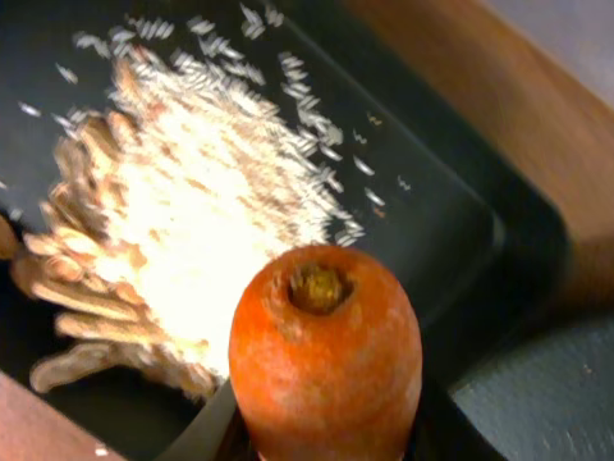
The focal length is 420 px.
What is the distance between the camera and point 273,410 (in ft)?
0.204

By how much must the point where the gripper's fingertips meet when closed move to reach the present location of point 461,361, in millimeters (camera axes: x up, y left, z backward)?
(-21, -59, -75)

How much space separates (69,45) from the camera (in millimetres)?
185

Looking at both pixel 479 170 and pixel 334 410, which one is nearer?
pixel 334 410

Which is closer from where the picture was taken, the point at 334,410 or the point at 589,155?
the point at 334,410

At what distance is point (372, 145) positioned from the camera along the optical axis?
0.598 ft

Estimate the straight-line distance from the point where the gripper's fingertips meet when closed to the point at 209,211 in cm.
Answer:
10.5

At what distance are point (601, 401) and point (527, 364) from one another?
0.145 ft

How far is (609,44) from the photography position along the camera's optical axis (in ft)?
0.555

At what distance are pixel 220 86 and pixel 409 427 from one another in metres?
0.158

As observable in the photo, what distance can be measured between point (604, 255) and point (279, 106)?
16.6 cm

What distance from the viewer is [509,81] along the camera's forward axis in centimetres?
17.6

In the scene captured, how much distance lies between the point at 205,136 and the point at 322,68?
58 millimetres

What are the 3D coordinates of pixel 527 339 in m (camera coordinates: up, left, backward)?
(-0.052, -0.106, -0.191)

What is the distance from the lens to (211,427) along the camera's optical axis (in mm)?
65

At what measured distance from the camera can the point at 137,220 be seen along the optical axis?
18.0cm

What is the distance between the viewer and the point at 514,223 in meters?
0.176

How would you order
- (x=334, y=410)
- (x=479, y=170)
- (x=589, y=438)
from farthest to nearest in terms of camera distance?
1. (x=589, y=438)
2. (x=479, y=170)
3. (x=334, y=410)

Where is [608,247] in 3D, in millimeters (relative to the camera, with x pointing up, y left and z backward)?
(-8, -143, -186)

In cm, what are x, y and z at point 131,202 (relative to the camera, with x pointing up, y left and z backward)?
(1.2, 7.4, -18.1)

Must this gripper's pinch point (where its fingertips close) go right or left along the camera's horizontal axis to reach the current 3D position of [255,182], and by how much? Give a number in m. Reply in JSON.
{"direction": "left", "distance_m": 0.028}

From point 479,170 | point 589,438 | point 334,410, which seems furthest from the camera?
point 589,438

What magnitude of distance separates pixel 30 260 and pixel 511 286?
0.215m

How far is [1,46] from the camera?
189 mm

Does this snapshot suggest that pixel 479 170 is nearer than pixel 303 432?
No

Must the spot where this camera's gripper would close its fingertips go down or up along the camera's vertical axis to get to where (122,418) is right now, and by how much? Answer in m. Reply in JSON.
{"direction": "down", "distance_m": 0.048}
